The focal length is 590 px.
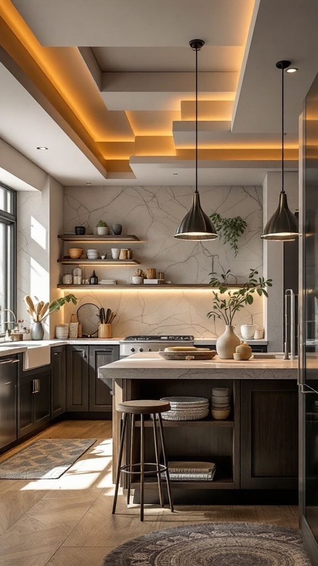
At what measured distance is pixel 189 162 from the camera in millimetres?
6434

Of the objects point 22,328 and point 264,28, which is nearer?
point 264,28

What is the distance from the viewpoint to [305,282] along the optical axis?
9.75 ft

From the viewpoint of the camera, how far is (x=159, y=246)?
7480 mm

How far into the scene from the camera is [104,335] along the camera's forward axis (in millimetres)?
7293

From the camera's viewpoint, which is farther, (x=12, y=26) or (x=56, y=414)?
(x=56, y=414)

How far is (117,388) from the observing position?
3.95 meters

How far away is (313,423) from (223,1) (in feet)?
7.84

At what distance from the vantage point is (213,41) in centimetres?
389

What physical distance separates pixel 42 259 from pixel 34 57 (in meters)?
2.91

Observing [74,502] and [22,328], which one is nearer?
[74,502]

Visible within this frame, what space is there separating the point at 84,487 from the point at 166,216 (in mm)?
4037

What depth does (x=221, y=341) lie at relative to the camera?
176 inches

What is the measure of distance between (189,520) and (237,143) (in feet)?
13.1

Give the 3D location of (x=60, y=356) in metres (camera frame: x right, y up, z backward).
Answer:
(-1.11, -0.83, -6.64)

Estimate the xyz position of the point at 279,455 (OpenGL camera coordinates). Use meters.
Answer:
(0.78, -1.11, -3.79)

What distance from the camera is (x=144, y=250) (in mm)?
7500

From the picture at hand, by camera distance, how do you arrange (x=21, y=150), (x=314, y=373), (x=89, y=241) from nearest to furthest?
1. (x=314, y=373)
2. (x=21, y=150)
3. (x=89, y=241)

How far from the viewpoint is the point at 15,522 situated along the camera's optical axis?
3.50 meters

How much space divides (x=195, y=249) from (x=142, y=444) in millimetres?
4220

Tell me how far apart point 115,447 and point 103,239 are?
3768mm

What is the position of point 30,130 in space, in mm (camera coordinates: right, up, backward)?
(-1129, 1338, -5176)

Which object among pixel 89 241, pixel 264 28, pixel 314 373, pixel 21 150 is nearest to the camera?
pixel 314 373
